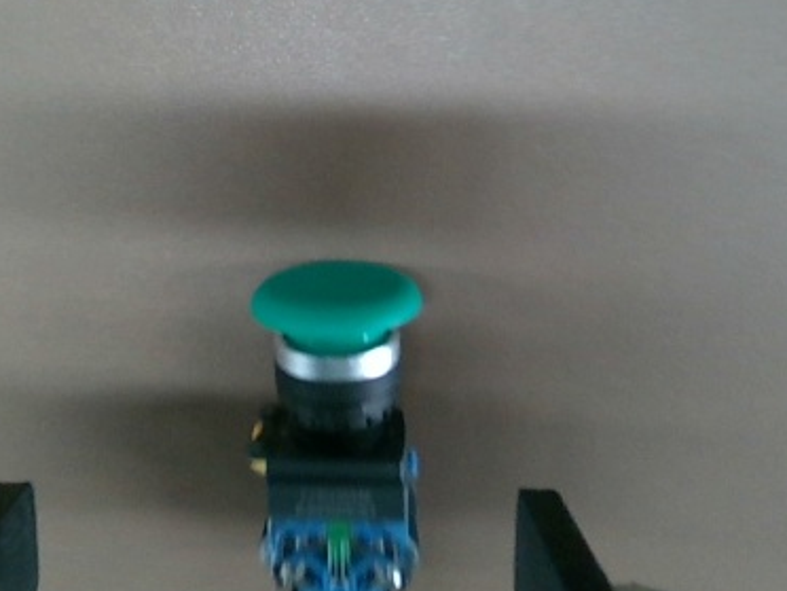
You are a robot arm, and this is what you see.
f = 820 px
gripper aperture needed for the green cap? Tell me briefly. About 4 cm.
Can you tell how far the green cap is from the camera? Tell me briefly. 18 cm.
